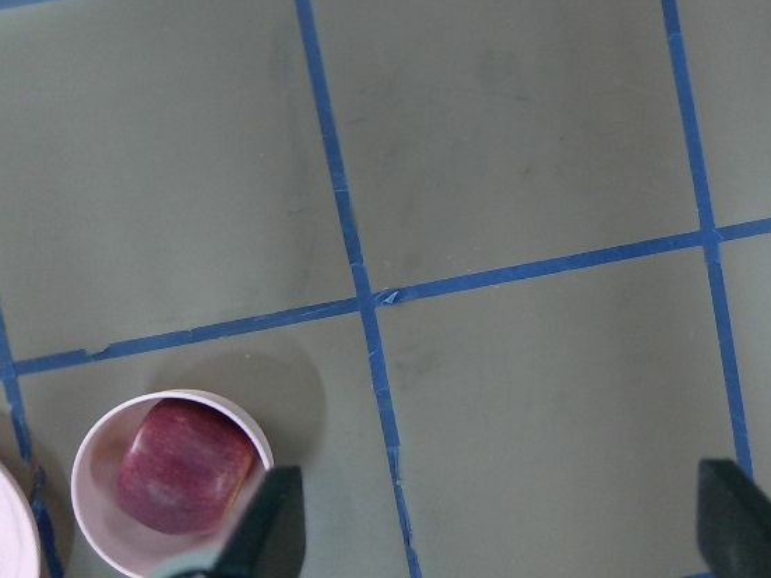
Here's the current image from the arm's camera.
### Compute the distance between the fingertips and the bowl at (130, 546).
34.2 centimeters

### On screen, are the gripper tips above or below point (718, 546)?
above

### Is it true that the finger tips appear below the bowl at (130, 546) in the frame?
no

